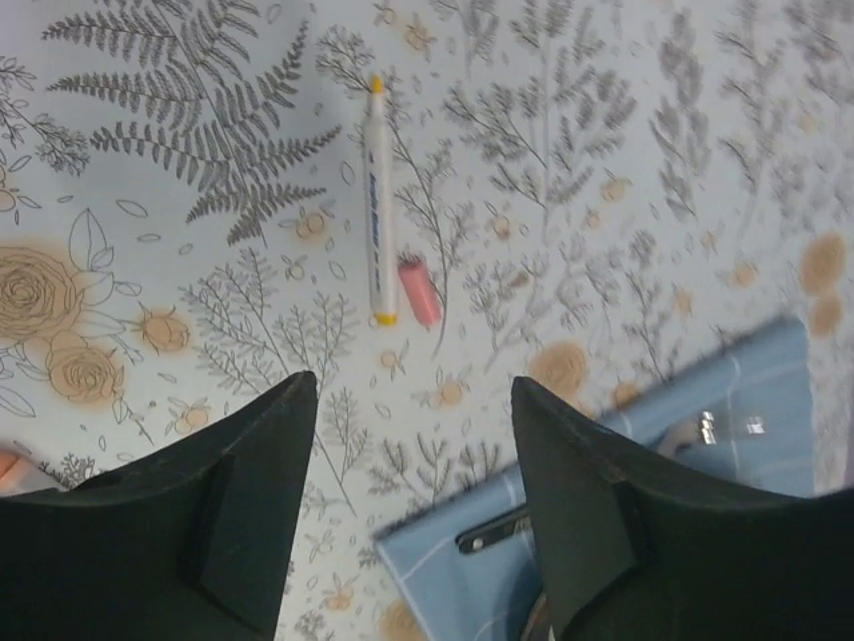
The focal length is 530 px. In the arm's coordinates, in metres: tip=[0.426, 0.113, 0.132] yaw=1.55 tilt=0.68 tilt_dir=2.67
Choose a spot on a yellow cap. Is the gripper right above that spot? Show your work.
Yellow cap: pixel (383, 319)
Going straight down, the gripper lands at: (336, 299)
Offset right in the picture: about 0.022 m
Offset up in the picture: about -0.010 m
Picture right, in the arm's axes = (cos(yaw), sin(yaw)) = (cos(1.55), sin(1.55)) = (0.021, 1.000)
Picture up, in the arm's axes = (-sin(yaw), cos(yaw)) = (-1.000, 0.021)
Move = offset right * picture right + offset up * picture up = 0.022 * (0.021, 1.000) + (-0.010) * (-1.000, 0.021) = (0.010, 0.022) m
New position = tip + move = (0.426, 0.113) + (0.010, 0.022) = (0.436, 0.135) m
Distance to move = sqrt(0.010^2 + 0.022^2) = 0.024 m
Lined up (within 0.02 m)? 0.024 >= 0.02, so no
